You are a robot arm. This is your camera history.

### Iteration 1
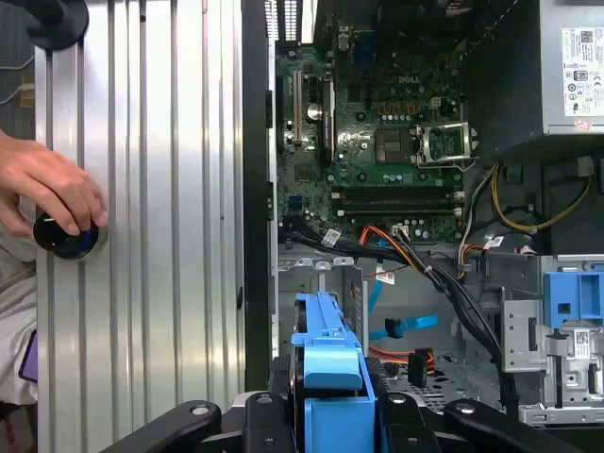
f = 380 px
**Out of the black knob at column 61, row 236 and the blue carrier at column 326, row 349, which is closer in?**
blue carrier

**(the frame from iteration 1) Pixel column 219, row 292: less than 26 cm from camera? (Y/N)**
N

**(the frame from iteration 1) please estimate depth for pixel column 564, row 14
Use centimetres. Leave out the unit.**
32.6


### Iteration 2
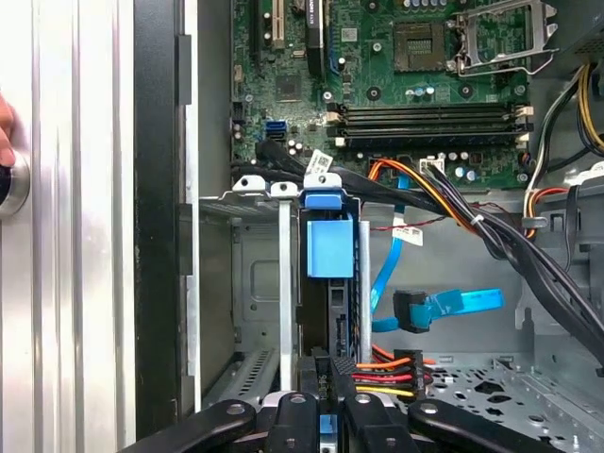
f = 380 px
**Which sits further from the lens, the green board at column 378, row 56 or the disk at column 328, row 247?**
green board

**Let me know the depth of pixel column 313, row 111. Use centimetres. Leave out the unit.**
31.5

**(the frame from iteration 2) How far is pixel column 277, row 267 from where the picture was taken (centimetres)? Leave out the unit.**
32.9

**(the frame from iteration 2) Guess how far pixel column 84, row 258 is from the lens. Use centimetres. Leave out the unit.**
34.6

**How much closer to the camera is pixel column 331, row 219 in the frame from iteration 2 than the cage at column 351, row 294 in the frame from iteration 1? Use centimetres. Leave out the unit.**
17.2

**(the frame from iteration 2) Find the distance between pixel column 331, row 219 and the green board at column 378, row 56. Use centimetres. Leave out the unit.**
20.2

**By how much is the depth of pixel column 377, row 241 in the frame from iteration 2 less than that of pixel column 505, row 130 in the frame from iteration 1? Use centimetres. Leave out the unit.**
5.6

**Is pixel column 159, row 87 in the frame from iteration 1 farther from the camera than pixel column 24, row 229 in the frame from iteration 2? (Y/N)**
Y

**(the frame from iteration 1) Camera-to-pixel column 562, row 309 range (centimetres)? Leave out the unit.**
31.4

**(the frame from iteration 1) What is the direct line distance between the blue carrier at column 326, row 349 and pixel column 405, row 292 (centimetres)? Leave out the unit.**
37.6

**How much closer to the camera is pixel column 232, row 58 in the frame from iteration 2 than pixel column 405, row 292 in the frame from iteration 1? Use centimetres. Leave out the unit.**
15.8

